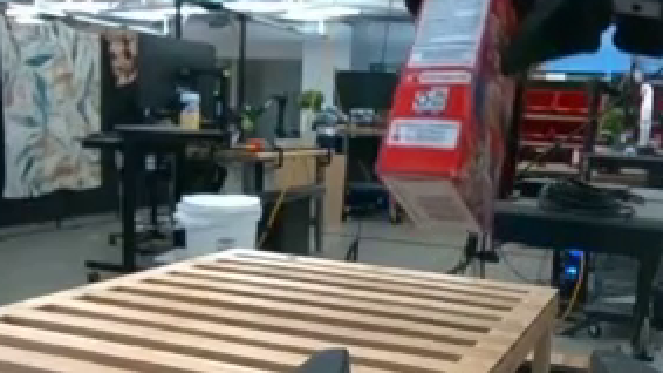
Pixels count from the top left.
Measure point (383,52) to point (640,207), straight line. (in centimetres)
388.0
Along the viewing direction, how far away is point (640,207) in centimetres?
118.0
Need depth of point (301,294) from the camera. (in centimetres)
45.8
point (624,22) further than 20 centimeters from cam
yes
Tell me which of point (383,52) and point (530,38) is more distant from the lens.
point (383,52)
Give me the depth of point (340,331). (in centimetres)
37.6
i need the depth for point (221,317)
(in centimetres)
39.6
